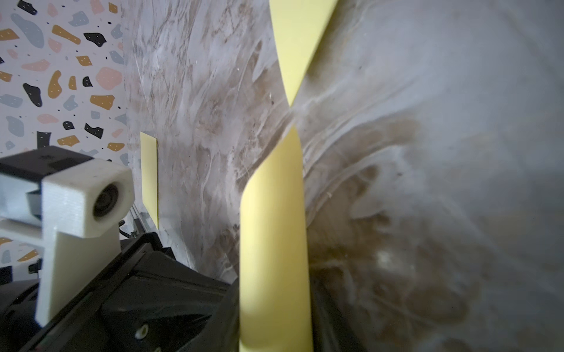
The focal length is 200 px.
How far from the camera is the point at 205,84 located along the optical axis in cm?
17.3

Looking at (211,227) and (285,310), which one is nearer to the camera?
(285,310)

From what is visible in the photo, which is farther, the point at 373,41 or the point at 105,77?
the point at 105,77

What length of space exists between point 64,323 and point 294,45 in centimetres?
16.8

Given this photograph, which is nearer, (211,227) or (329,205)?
(329,205)

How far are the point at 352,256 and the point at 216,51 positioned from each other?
0.535 ft

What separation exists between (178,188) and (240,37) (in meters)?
0.181

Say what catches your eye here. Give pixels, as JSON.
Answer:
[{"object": "paper", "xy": [274, 244]}]

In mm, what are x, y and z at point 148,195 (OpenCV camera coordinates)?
(-251, 37, 382)

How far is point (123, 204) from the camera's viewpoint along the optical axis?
118 millimetres

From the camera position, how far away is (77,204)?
91mm

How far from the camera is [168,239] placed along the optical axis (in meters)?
0.294

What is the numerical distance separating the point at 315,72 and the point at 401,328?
9.9cm

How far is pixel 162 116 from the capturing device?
278 mm

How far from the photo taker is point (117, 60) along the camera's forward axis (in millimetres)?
571

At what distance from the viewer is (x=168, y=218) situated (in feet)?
0.951

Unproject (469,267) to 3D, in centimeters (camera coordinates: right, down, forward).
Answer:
(5.4, 2.5, 5.6)

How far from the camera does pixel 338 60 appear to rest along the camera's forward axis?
81 mm
